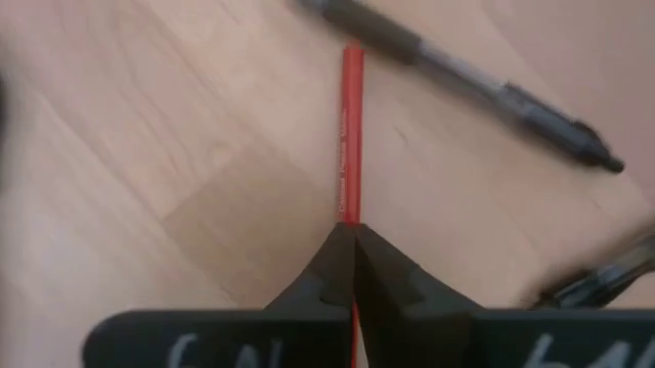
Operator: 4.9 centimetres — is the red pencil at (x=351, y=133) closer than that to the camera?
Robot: Nope.
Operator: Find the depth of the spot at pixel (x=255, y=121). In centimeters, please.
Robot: 11.7 centimetres.
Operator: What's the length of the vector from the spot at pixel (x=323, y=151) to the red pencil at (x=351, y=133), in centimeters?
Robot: 1.2 centimetres.
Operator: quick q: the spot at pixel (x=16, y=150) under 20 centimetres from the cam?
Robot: Yep.
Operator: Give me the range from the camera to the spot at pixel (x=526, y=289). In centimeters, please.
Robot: 12.3 centimetres.
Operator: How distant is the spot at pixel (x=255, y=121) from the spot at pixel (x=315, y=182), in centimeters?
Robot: 3.0 centimetres.
